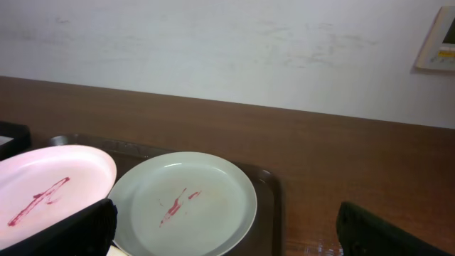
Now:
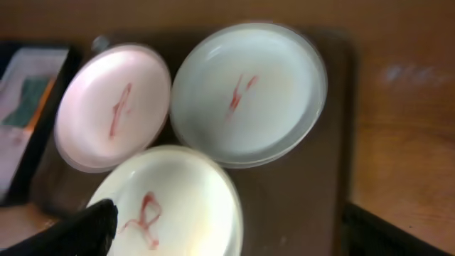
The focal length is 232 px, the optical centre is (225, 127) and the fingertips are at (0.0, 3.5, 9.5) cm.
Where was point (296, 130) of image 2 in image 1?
[230, 241]
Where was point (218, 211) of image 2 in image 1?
out of view
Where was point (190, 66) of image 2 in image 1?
[137, 172]
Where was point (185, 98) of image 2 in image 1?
[123, 199]
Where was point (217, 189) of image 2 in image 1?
out of view
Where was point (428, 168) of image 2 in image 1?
out of view
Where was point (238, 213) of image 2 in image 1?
out of view
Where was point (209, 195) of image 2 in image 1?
out of view
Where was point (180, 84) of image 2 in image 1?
[122, 185]
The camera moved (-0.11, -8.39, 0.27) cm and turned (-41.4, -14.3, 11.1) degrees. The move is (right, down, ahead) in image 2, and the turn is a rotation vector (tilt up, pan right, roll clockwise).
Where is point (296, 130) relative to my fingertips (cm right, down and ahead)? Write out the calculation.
Match in image 1: (230, 241)
Lens distortion: small
Without the rotation = (230, 241) rotated by (41.4, 14.3, -11.1) degrees = (294, 56)
Shift in y = 56 - 130 = -74 px
Pixels from centre = 56 - 127 = -71 px
Depth = (focal length * move down - pixels from centre * move ahead) / shift = (232 * (-8.39) - (-71) * 0.27) / (-74) = (-1946.48 - (-19.17)) / (-74) = -1927.31 / (-74) = 26.0 cm
Right of the camera = (x - centre x) * depth / focal length = (296 - 225) * 26.0 / 232 = 8.0 cm
Down from the camera = (y - centre y) * depth / focal length = (130 - 127) * 26.0 / 232 = 0.3 cm
Offset = (right, down, depth) - fingertips = (8.0, 0.3, 26.0) - (0.0, 3.5, 9.5) = (8.0, -3.2, 16.5) cm
Between the fingers? no
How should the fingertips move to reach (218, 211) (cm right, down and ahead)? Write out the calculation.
Match in image 1: out of view, so can't triangulate
Estimated depth ~ 25.2 cm
Right of the camera = (x - centre x) * depth / focal length = (218 - 225) * 25.2 / 232 = -0.8 cm
Down from the camera = (y - centre y) * depth / focal length = (211 - 127) * 25.2 / 232 = 9.1 cm
Offset = (right, down, depth) - fingertips = (-0.8, 9.1, 25.2) - (0.0, 3.5, 9.5) = (-0.8, 5.6, 15.7) cm
Between the fingers? no
